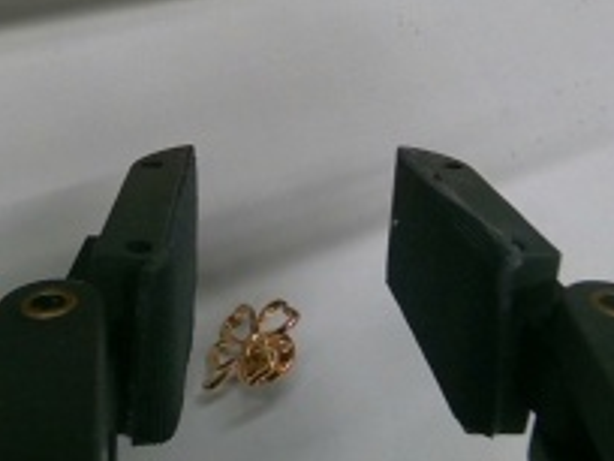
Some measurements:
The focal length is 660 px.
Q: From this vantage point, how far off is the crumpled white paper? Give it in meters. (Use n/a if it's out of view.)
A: n/a
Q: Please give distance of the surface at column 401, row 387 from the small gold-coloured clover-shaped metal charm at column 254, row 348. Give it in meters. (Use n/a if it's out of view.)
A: Straight line: 0.032 m.
